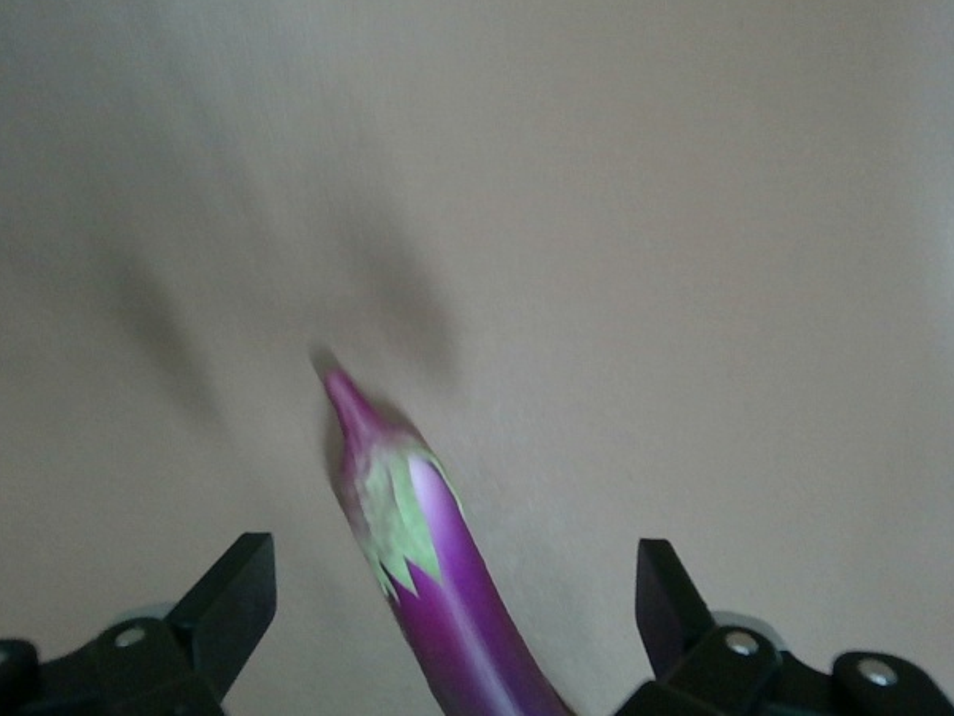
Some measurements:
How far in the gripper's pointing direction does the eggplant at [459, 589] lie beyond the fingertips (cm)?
4.3 cm.
